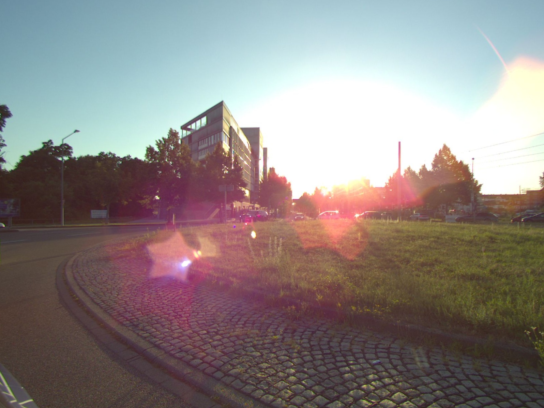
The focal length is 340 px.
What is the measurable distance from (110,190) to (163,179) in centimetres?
679

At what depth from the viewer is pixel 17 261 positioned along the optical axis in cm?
1015

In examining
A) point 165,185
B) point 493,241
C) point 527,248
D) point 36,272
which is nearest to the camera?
point 36,272

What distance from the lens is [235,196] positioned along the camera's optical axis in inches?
2095

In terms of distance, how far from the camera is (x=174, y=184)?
1840 inches

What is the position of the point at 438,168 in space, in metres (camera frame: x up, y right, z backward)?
(7.04, 33.89, -69.65)

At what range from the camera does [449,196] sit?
65986 mm

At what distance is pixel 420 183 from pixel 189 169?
161ft

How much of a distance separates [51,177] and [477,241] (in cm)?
7185

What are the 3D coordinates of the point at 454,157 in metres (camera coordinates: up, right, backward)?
(9.11, 37.03, -69.49)

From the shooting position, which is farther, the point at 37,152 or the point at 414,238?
the point at 37,152

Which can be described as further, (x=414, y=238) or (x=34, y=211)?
(x=34, y=211)

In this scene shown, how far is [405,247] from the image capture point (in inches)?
376

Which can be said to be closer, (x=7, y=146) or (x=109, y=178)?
(x=109, y=178)

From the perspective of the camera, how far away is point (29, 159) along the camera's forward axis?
60754 millimetres

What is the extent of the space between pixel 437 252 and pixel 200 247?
6.81 metres

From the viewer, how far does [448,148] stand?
226ft

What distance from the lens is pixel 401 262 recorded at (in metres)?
7.23

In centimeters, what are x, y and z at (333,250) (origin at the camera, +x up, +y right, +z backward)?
(-126, 171, -948)

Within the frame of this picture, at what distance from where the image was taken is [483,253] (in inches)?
348

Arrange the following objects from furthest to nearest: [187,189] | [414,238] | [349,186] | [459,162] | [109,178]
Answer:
[459,162], [349,186], [187,189], [109,178], [414,238]

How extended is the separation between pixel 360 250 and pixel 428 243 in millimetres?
2410

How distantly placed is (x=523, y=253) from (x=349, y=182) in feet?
163
